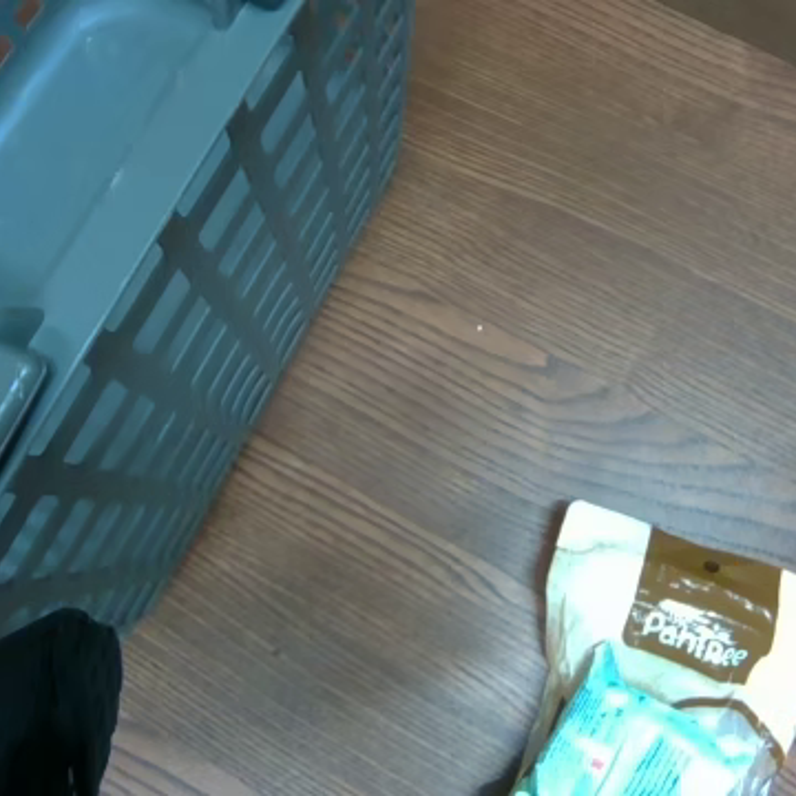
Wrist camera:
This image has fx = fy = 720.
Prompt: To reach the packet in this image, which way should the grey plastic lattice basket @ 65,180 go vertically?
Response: down

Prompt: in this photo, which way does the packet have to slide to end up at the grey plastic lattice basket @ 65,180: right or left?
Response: left

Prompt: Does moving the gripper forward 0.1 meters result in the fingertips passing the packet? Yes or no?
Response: no

